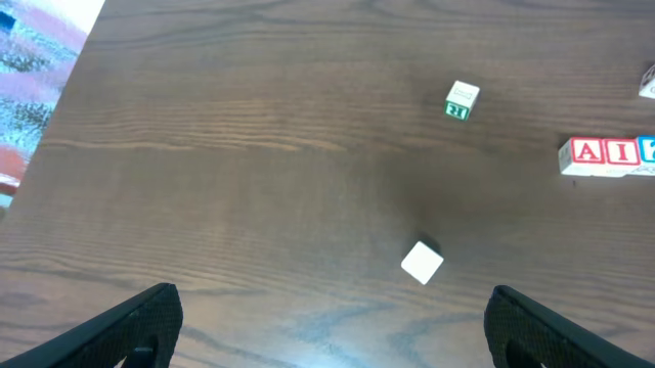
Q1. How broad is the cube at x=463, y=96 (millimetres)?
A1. About 30 millimetres, judging by the image.

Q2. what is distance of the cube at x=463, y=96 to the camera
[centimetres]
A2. Estimated at 38.6 centimetres.

